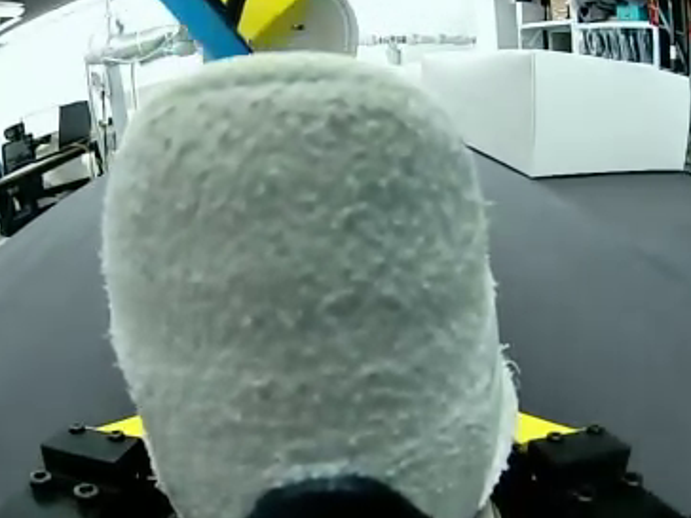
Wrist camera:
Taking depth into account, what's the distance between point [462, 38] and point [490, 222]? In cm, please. 410.1 cm
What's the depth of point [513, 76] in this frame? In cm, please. 38.2 cm
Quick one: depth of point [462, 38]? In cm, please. 355.0 cm
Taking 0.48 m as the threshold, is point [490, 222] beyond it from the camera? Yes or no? No
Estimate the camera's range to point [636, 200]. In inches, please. 12.9 in
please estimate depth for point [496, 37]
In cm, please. 401.4 cm
